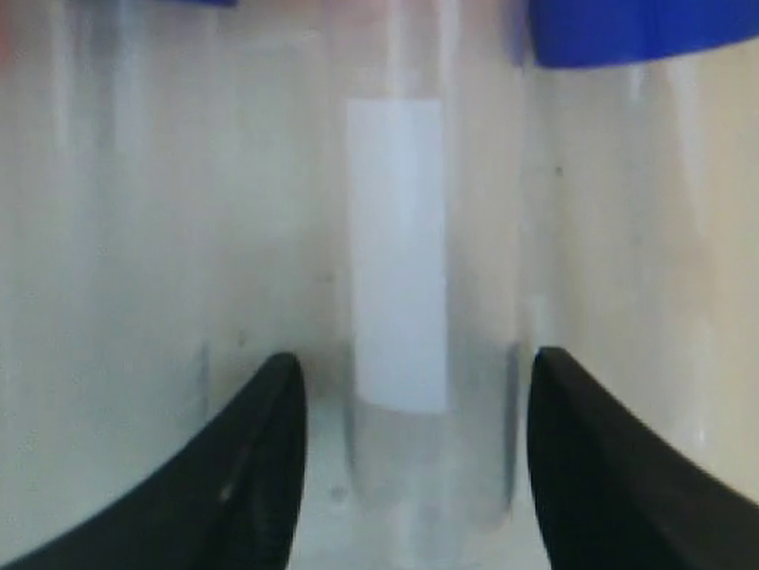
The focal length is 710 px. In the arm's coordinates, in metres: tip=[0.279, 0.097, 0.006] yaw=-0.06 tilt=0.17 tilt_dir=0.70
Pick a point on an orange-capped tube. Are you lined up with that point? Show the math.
Orange-capped tube: at (422, 261)
Where the gripper would land: (413, 403)
Gap right in the image ≈ 0.000 m
Gap up in the image ≈ 0.027 m
Image right, in the arm's axes = (cos(yaw), sin(yaw)) = (cos(-0.06), sin(-0.06)) = (0.998, -0.060)
Image up, in the arm's axes = (-sin(yaw), cos(yaw)) = (0.060, 0.998)
Move = gap right × image right + gap up × image up = 0.000 × (0.998, -0.060) + 0.027 × (0.060, 0.998) = (0.002, 0.027) m
Goal = tip + move = (0.279, 0.097) + (0.002, 0.027) = (0.281, 0.124) m
Distance to move = √(0.002² + 0.027²) = 0.027 m
Lined up (within 0.02 m)? 0.027 ≥ 0.02, so no
